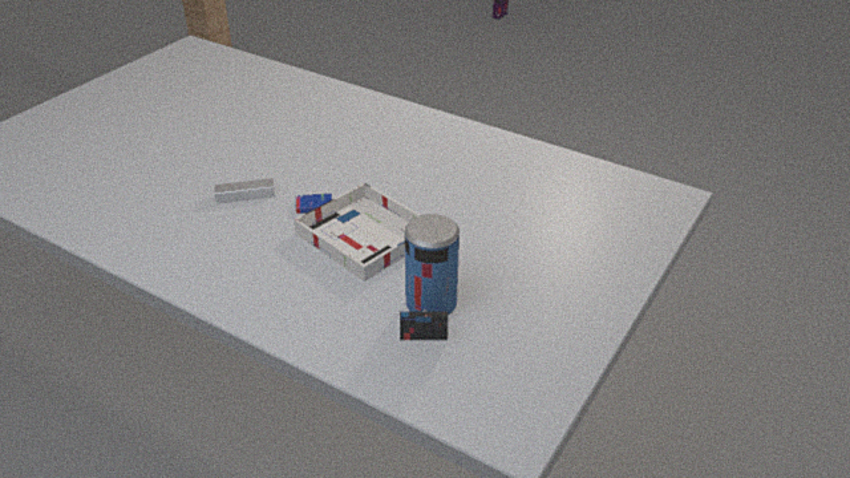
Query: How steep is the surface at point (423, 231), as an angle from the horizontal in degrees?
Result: 0
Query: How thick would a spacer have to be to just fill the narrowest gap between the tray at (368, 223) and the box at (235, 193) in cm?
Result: 9.6
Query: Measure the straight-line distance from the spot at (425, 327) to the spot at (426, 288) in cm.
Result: 4.6
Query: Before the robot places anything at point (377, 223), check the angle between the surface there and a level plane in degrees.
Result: 0
